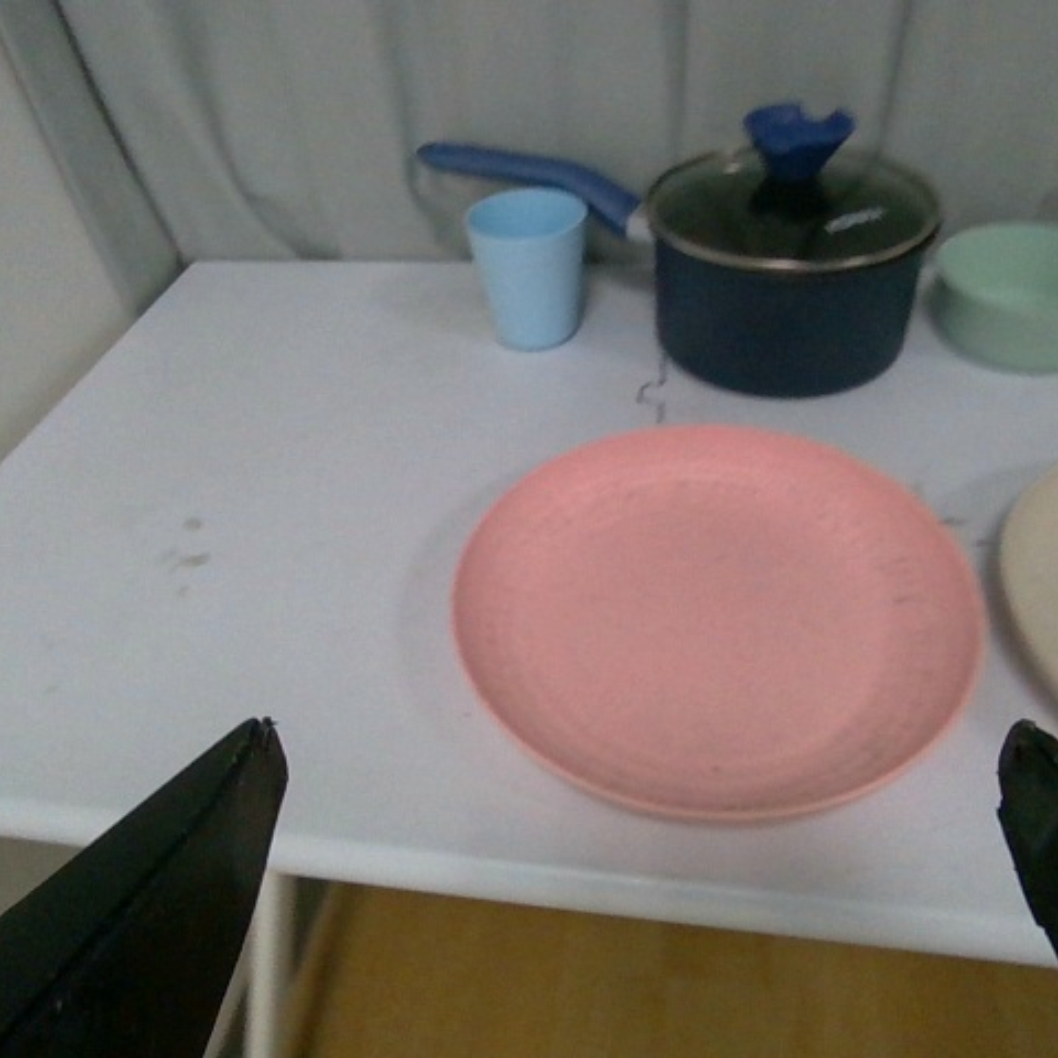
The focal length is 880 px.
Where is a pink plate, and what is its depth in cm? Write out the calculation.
Pixel: (721, 622)
Edges: (455, 622), (984, 622)
Size in the image = 984 − 455 = 529 px
Real size ≈ 22.5 cm
Depth = focal length × real size ÷ size in the image = 880 × 22.5 ÷ 529 = 37.4 cm
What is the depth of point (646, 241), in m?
0.568
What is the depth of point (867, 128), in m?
0.564
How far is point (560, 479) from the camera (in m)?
0.463
